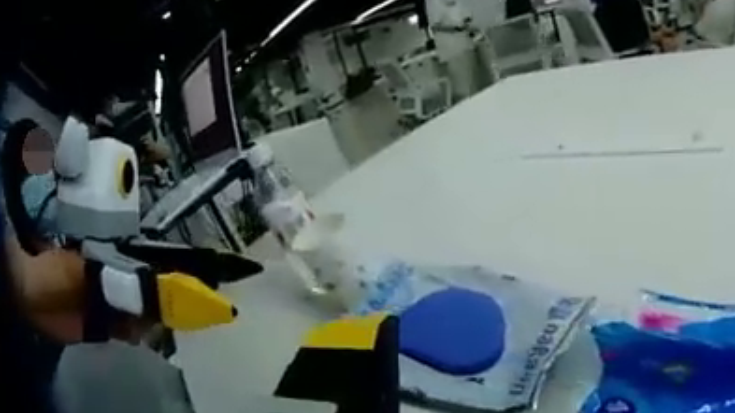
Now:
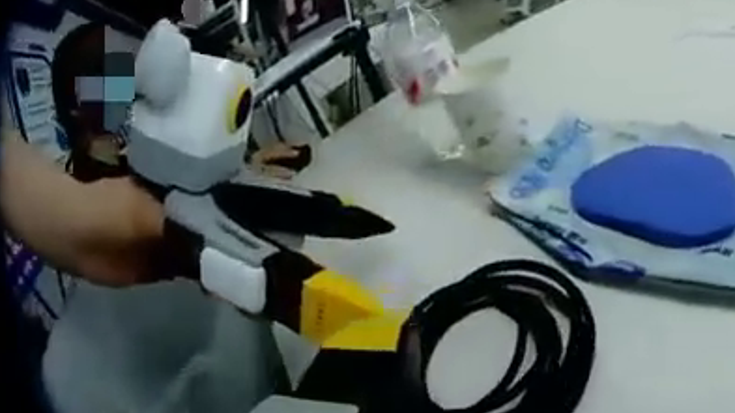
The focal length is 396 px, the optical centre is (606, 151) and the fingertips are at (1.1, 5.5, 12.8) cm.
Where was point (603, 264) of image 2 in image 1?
[401, 388]
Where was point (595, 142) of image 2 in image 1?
[414, 284]
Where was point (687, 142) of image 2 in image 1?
[475, 285]
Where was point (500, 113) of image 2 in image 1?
[340, 262]
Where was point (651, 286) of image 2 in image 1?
[434, 405]
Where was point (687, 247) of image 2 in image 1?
[458, 375]
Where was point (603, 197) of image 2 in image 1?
[408, 333]
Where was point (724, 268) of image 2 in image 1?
[477, 393]
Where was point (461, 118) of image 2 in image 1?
[312, 267]
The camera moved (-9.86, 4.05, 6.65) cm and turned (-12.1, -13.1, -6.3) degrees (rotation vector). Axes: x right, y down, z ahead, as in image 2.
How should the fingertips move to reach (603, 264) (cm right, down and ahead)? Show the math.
In image 1: (401, 388)
Lens distortion: too large to triangulate
Depth ≈ 19.9 cm
Right of the camera ≈ -0.2 cm
Down from the camera ≈ 5.9 cm
From the fingertips = (right, down, depth) - fingertips = (-0.2, 5.9, 19.9) - (1.1, 5.5, 12.8) = (-1.3, 0.4, 7.1) cm
Would the fingertips close on that exact spot? no
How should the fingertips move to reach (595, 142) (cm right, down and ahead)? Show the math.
In image 1: (414, 284)
Lens distortion: too large to triangulate
Depth ≈ 30.0 cm
Right of the camera = (x - centre x) * depth / focal length = (595 - 606) * 30.0 / 396 = -0.8 cm
Down from the camera = (y - centre y) * depth / focal length = (142 - 151) * 30.0 / 396 = -0.7 cm
From the fingertips = (right, down, depth) - fingertips = (-0.8, -0.7, 30.0) - (1.1, 5.5, 12.8) = (-1.9, -6.2, 17.2) cm
Would the fingertips close on that exact spot? no
